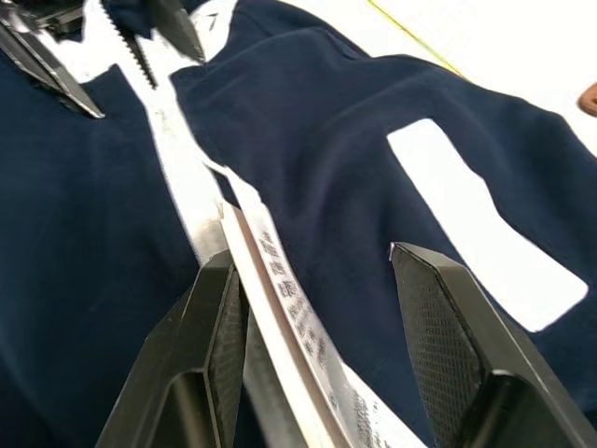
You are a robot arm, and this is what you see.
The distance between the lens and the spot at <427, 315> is 78 mm.
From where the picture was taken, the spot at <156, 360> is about 61 mm away.
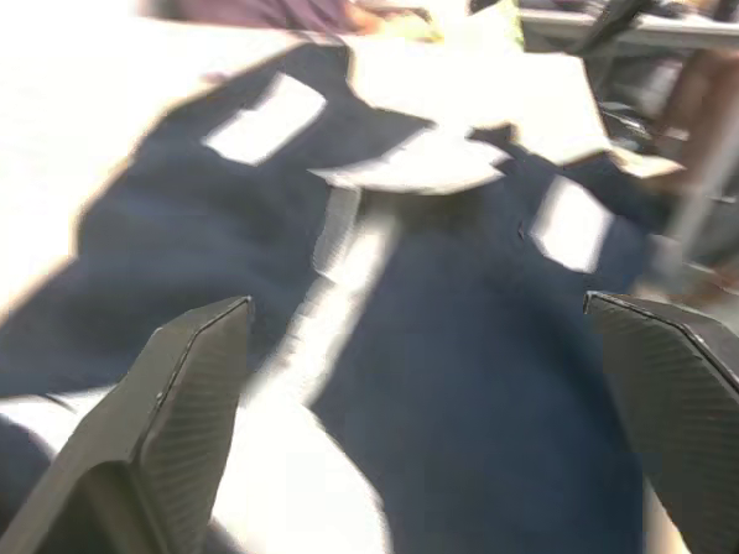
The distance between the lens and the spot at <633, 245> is 279 mm.
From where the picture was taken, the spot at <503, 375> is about 209 mm away.
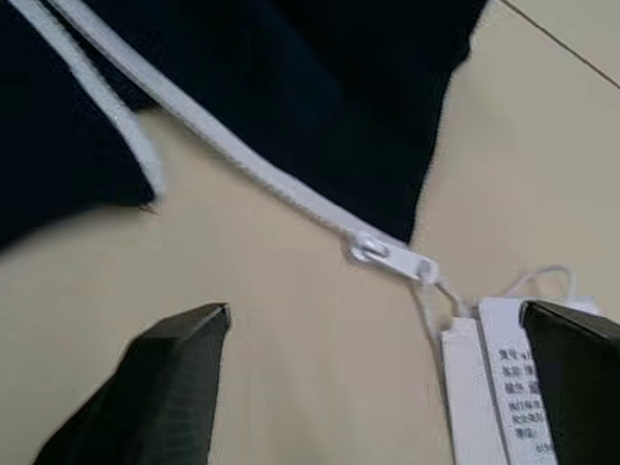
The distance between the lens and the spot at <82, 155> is 163 mm.
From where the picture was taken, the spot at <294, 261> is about 182 mm away.
